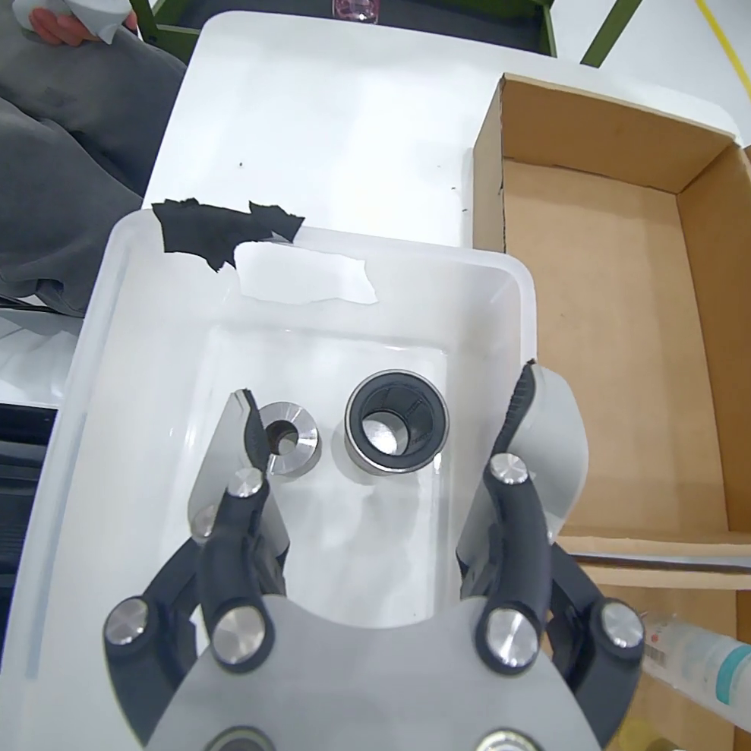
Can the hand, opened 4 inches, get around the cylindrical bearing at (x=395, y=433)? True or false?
true
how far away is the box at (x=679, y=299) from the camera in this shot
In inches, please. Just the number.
11.8
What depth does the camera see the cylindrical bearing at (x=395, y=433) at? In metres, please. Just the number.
0.241
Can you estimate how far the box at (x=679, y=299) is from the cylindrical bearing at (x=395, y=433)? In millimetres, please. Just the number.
274
